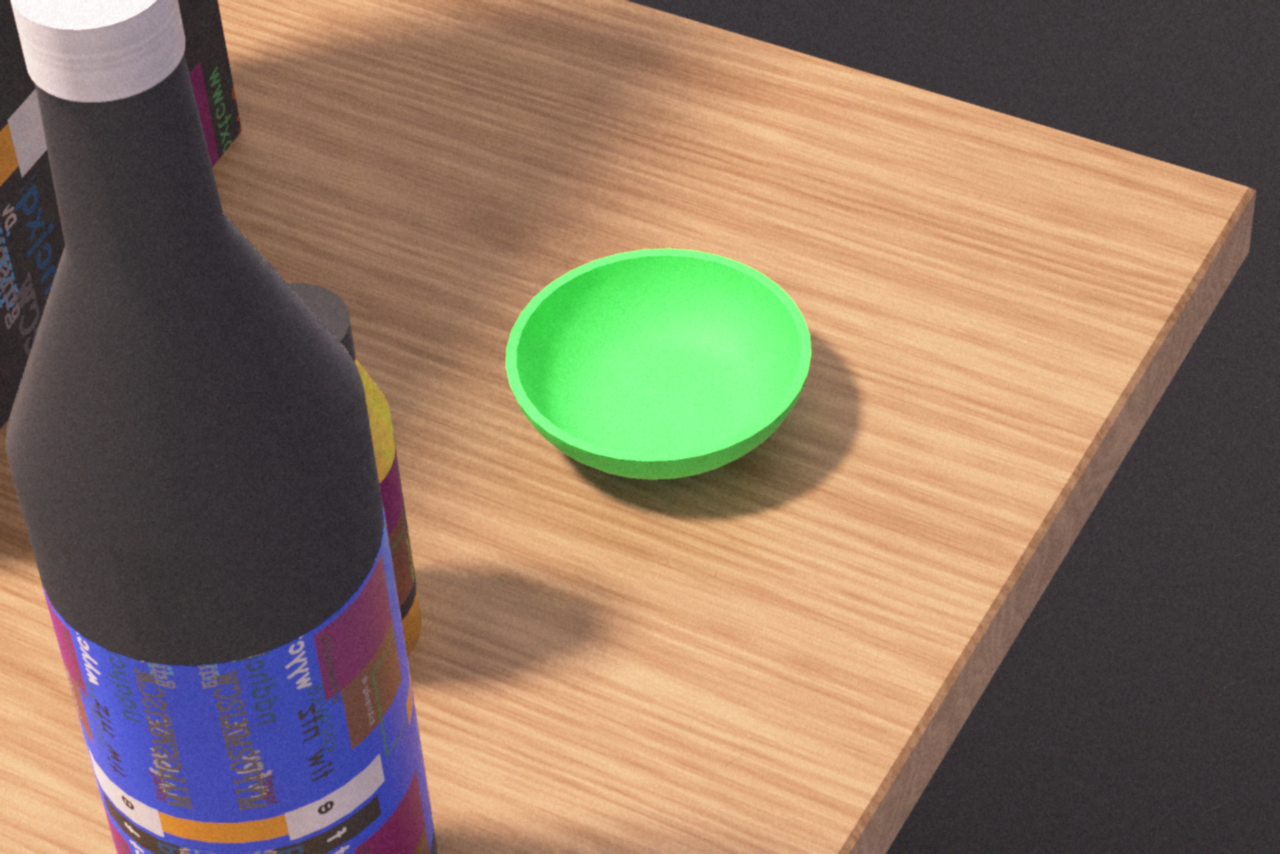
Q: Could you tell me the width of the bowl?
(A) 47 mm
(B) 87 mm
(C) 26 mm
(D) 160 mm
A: (B) 87 mm
